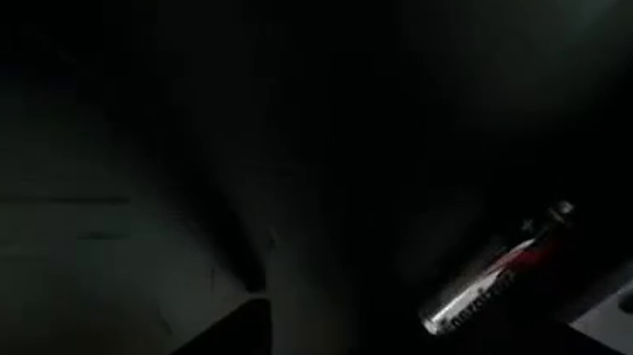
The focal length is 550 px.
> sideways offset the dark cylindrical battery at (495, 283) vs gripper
Right by 2.7 centimeters.
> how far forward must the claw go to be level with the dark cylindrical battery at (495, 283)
Roughly 1.3 centimeters.
